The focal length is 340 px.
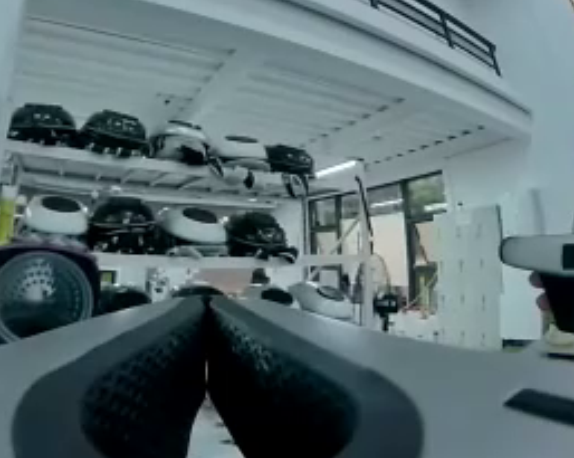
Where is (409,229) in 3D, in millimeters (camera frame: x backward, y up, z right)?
(-5960, -47, 2091)

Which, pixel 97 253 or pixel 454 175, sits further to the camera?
pixel 454 175

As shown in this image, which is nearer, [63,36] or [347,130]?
[63,36]

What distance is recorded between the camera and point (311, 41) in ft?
6.143

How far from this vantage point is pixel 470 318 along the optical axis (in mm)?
4549

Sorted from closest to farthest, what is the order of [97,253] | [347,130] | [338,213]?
[97,253] < [347,130] < [338,213]

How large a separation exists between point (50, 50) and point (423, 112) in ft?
12.286

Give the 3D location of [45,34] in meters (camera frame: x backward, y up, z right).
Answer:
(-1.693, 1.303, -1.656)

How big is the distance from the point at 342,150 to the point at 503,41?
9.375 ft

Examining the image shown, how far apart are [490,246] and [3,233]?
498.8 cm

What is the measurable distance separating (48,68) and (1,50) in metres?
1.574

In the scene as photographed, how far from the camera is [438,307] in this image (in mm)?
4961

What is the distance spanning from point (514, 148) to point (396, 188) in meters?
2.243

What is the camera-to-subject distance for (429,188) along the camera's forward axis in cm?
566.6

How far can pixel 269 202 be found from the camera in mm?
2568

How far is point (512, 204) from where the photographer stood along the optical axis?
4227 millimetres

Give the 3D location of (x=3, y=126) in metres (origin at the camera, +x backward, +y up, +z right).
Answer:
(-1.016, 0.362, -1.133)

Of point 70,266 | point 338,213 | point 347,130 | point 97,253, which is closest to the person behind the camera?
point 70,266

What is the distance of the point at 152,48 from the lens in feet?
6.835

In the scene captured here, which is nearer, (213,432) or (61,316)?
(61,316)

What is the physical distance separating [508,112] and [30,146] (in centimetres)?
458.2

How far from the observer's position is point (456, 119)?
4.159 meters

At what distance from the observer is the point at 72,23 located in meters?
1.635
